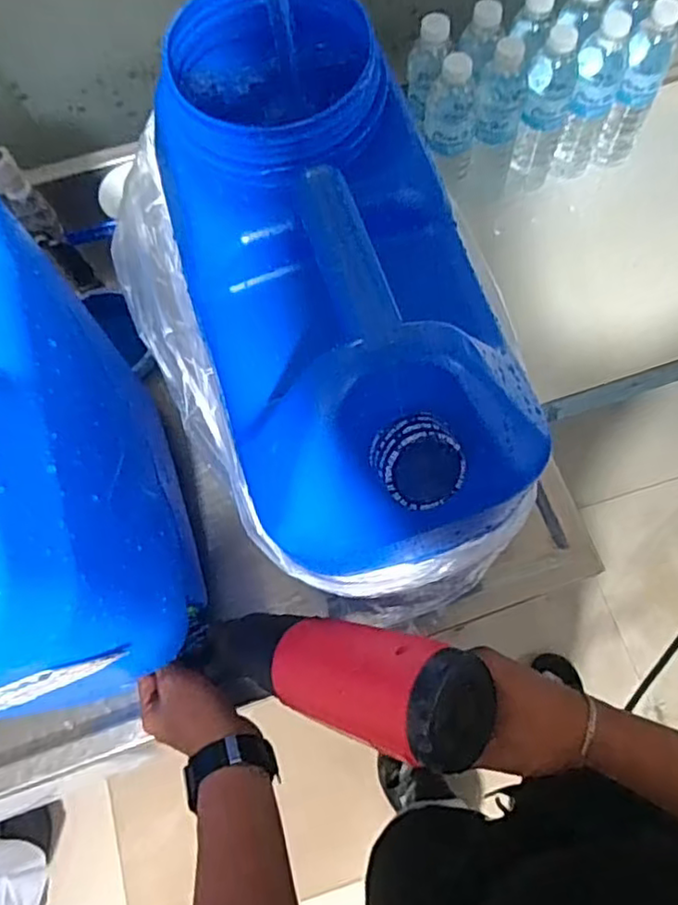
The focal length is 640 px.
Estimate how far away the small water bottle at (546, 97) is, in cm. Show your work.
Endpoints: (562, 22), (528, 192)
Real size ~ 21.5 cm
Size in the image = sqrt((562 - 528)**2 + (192 - 22)**2) = 173 px
Distance = focal length * real size / size in the image = 640 * 21.5 / 173 = 79.5 cm
